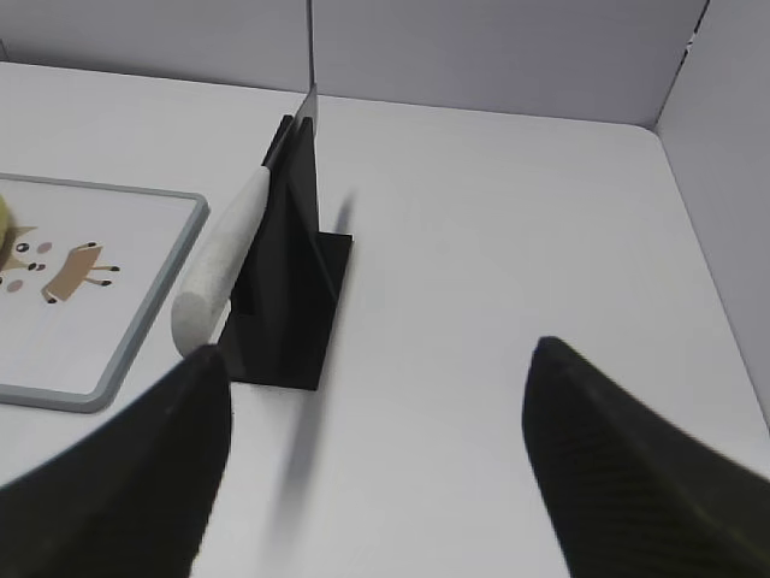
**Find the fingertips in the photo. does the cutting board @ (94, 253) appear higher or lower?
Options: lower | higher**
higher

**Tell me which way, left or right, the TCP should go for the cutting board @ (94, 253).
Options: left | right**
left

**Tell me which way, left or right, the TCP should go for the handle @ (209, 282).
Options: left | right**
left

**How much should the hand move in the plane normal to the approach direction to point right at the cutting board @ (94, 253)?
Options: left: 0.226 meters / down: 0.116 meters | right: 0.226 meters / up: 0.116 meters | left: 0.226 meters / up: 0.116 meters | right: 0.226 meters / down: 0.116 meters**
left: 0.226 meters / down: 0.116 meters

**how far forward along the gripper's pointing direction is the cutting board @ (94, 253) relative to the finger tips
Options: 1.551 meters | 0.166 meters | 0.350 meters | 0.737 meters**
0.350 meters

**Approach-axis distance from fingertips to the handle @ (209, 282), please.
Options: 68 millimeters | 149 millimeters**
149 millimeters

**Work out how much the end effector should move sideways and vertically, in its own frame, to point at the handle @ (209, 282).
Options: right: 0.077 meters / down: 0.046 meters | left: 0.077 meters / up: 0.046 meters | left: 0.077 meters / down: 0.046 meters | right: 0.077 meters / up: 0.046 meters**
left: 0.077 meters / down: 0.046 meters

